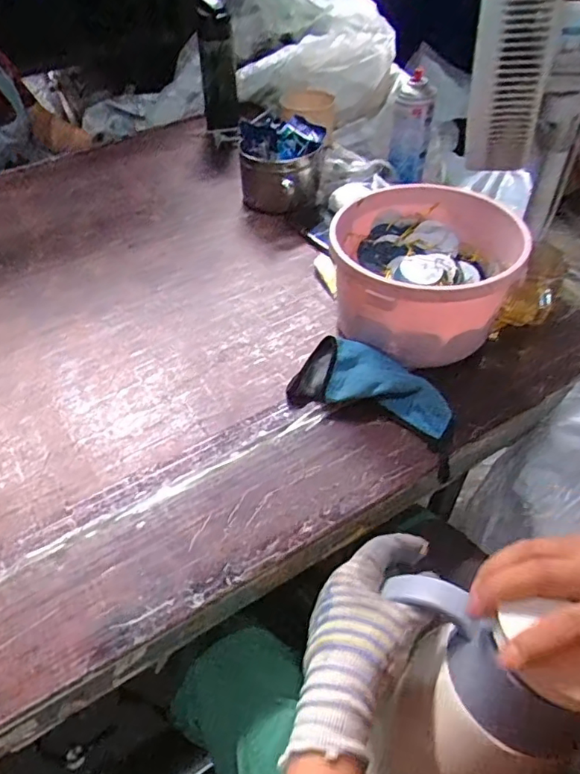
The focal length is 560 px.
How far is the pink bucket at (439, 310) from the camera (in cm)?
71.3
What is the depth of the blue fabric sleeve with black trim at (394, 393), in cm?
64.4
